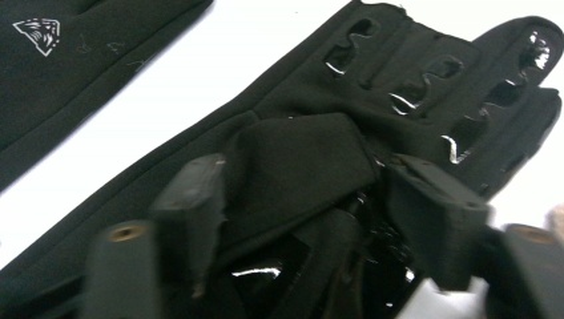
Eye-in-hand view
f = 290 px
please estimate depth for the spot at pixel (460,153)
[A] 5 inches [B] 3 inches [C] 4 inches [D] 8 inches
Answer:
C
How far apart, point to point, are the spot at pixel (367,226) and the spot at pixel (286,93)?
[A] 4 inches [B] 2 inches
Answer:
B
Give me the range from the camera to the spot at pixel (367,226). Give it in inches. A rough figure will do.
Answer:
3 inches
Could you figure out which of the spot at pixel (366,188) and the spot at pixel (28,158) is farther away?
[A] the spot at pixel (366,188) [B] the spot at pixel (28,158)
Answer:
B
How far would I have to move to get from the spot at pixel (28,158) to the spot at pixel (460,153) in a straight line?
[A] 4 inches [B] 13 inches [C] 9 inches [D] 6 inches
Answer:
D
